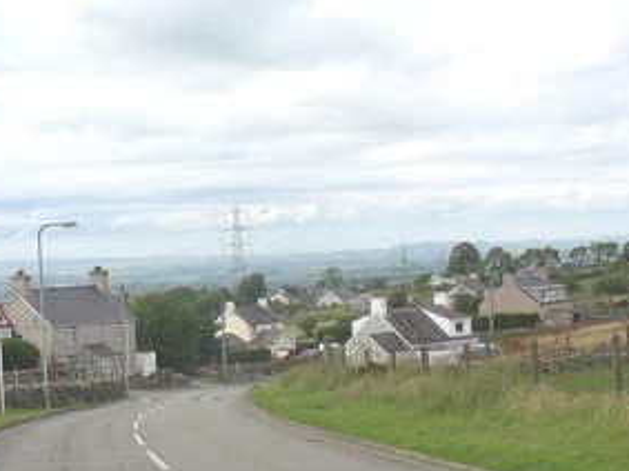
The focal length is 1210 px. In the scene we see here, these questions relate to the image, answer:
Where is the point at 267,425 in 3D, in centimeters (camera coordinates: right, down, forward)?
(-116, 469, 2961)

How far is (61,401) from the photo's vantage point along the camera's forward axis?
5367 centimetres

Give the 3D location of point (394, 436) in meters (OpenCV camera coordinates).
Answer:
(1.42, 3.61, 21.69)

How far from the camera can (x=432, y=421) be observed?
74.8 ft

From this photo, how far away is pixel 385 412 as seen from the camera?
2615 centimetres

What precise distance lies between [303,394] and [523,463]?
22.0 m

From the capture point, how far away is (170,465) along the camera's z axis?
20.4 meters

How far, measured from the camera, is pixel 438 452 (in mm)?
18648

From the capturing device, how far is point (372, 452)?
20508mm

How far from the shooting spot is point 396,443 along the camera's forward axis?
20.8m

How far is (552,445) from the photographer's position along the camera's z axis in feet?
56.0

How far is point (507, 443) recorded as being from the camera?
59.2 ft

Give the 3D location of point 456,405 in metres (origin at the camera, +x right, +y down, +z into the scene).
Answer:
(2.71, 3.27, 23.36)
